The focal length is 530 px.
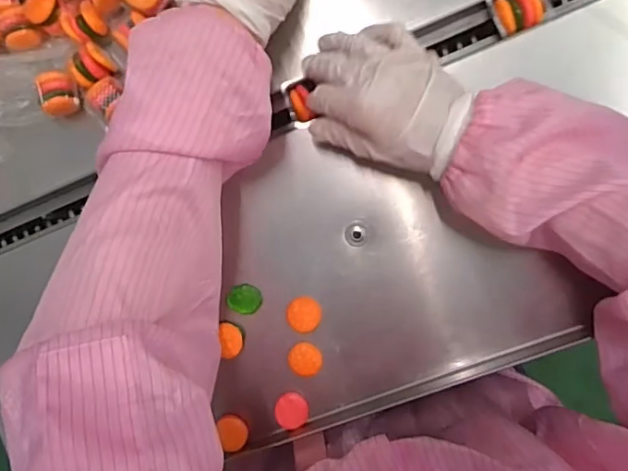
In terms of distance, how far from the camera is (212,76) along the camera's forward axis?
321 mm

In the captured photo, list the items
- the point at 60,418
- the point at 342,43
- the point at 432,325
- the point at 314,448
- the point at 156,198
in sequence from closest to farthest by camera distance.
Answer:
the point at 60,418 → the point at 156,198 → the point at 342,43 → the point at 432,325 → the point at 314,448

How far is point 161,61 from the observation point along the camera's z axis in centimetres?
31.5

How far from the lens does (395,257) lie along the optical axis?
1.395 feet

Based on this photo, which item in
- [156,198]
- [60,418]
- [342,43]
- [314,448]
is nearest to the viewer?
[60,418]

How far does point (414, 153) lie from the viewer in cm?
35.1

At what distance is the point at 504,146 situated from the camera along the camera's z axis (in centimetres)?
31.6

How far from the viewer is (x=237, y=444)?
42.6 cm

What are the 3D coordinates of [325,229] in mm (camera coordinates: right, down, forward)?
(9, -5, 427)

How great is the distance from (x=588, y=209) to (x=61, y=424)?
315 mm

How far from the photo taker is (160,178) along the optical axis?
31.5 cm

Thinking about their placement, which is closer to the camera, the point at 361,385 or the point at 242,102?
the point at 242,102

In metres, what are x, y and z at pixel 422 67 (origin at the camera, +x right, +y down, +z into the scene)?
(0.072, -0.112, 0.353)

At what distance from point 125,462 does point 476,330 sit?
0.28 metres

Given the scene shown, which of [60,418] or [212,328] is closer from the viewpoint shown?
[60,418]

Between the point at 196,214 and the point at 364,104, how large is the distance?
0.13 metres

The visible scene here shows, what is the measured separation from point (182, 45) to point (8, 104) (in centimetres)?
20.6

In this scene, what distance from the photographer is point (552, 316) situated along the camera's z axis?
41.6cm

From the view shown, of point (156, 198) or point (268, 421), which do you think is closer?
point (156, 198)

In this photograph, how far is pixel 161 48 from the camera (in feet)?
1.04

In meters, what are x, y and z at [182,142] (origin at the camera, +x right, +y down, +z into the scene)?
(-0.080, -0.057, 0.320)

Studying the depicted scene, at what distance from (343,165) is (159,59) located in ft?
0.54

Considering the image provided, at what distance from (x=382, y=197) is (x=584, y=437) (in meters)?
0.21
